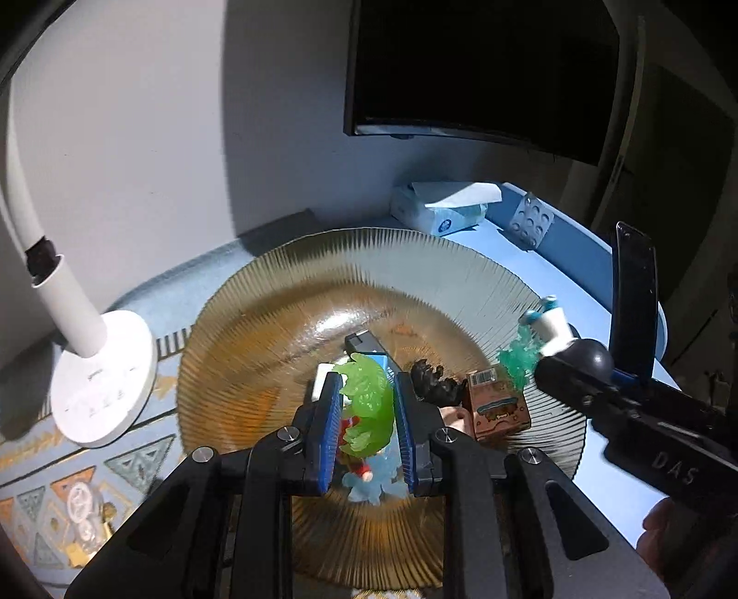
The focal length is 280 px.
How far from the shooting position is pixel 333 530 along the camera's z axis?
13.8 cm

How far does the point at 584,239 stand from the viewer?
1.070ft

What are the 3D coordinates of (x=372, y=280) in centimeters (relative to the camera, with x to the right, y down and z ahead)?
(0.7, -2.7, 28.1)

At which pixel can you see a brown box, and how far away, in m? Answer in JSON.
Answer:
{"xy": [496, 408], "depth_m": 0.175}

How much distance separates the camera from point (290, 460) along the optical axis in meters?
0.071

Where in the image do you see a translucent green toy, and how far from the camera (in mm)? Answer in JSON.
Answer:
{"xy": [369, 401], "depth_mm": 114}

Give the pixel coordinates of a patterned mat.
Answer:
(46, 498)

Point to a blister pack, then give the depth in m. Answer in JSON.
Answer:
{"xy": [531, 221], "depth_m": 0.389}

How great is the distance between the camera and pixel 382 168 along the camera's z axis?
0.367 metres

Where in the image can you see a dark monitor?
(485, 69)

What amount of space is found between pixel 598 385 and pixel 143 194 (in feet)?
1.235

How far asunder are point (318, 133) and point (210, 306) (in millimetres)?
233

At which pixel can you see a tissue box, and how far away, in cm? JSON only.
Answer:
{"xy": [438, 208], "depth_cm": 36.2}

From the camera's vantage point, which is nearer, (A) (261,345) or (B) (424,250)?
(A) (261,345)

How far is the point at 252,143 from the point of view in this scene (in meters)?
0.245

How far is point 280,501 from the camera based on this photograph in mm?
53

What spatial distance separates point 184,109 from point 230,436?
282mm

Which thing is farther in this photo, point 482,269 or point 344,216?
point 344,216

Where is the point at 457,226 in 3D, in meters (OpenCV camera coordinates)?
(0.137, -0.123, 0.400)

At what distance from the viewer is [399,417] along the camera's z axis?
96 mm

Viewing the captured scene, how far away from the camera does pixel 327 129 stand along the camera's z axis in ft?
0.929

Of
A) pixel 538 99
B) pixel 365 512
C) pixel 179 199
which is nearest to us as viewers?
pixel 365 512

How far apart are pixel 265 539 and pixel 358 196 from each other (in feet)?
1.299
